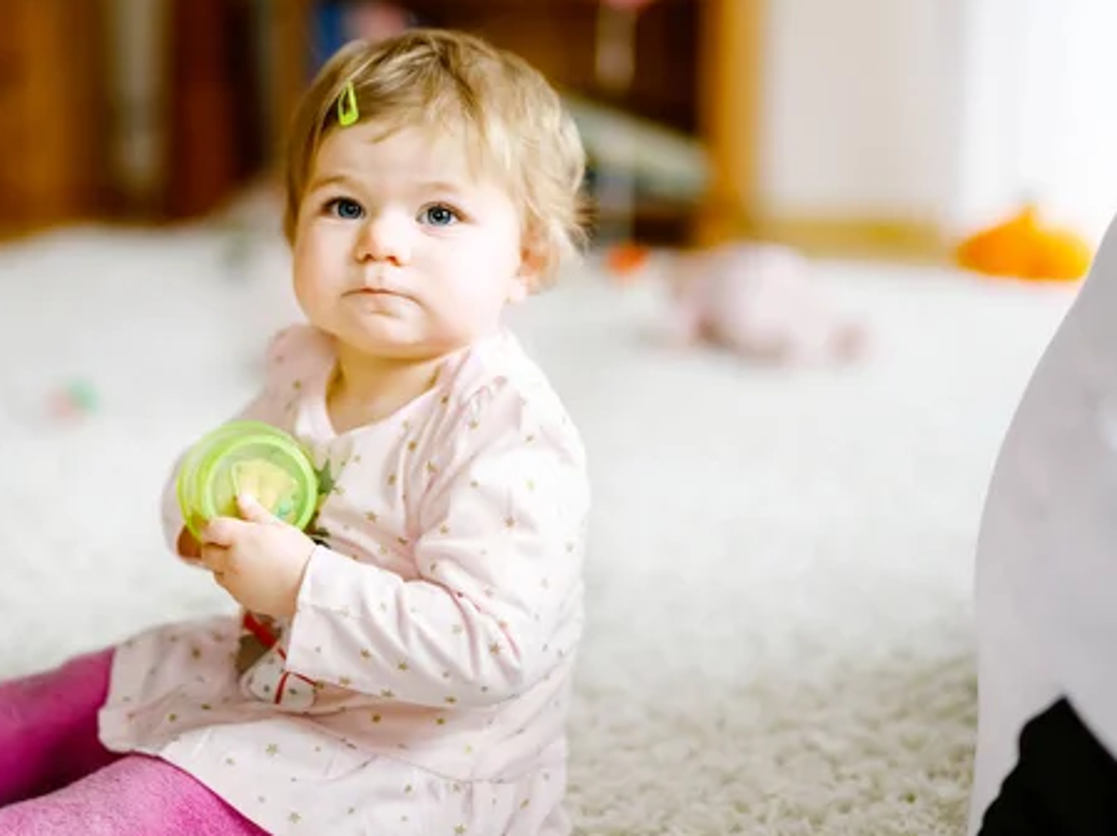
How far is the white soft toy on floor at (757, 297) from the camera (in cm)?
205.1
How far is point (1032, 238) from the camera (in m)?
2.65
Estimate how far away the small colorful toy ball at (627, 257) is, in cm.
270.1
